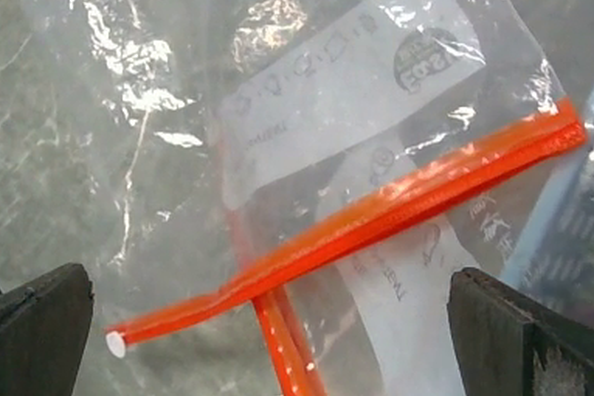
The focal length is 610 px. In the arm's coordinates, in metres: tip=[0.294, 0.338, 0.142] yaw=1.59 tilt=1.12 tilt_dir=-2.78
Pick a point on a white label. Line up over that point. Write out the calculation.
White label: pixel (402, 47)
Spot straight below the gripper: (392, 273)
Offset right in the image ≈ 0.006 m
Offset up in the image ≈ 0.076 m
Image right, in the arm's axes = (cos(yaw), sin(yaw)) = (cos(1.59), sin(1.59)) = (-0.019, 1.000)
Image up, in the arm's axes = (-sin(yaw), cos(yaw)) = (-1.000, -0.019)
Move = offset right · image right + offset up · image up = 0.006 · (-0.019, 1.000) + 0.076 · (-1.000, -0.019) = (-0.076, 0.005) m
Goal = tip + move = (0.294, 0.338) + (-0.076, 0.005) = (0.218, 0.343) m
Length of the move = √((-0.076)² + 0.005²) = 0.076 m
Lined up before moving (within 0.02 m)? 0.076 ≥ 0.02, so no
